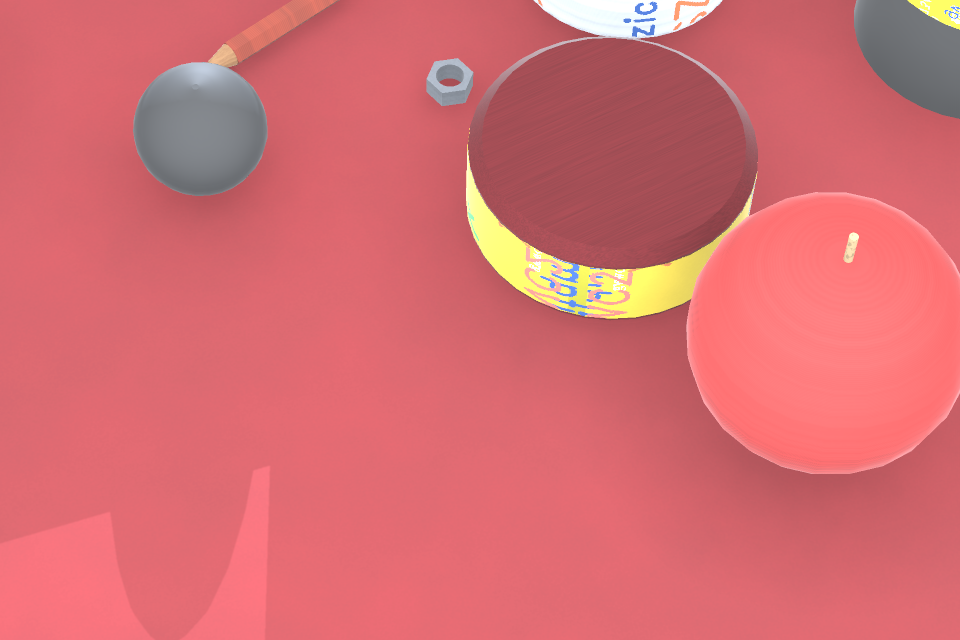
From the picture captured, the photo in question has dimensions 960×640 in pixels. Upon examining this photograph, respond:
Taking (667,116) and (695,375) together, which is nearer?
(695,375)

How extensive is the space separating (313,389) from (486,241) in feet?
0.22

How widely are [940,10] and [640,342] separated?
5.30 inches

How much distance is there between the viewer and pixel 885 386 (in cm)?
62.7

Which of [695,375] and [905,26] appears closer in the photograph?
[695,375]

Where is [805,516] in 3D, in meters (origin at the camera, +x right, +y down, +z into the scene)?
(0.091, 0.055, 0.671)

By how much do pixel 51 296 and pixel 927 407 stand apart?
256 mm

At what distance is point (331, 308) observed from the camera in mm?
706

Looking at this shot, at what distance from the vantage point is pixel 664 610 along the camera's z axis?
2.147 feet

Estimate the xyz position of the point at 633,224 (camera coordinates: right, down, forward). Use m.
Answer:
(0.044, -0.027, 0.682)

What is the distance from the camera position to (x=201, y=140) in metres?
0.70

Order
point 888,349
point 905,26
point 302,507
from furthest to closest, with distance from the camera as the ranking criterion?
point 905,26, point 302,507, point 888,349

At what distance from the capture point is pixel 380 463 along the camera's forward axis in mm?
678

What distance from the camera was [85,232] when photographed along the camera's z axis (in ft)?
2.36

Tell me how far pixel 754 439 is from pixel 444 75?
17.4 cm

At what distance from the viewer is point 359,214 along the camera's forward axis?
725 millimetres

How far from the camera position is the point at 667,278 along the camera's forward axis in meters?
0.69

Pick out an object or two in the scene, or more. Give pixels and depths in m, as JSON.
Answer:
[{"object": "nut", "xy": [447, 72], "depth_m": 0.752}, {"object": "ball", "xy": [200, 128], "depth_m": 0.697}]
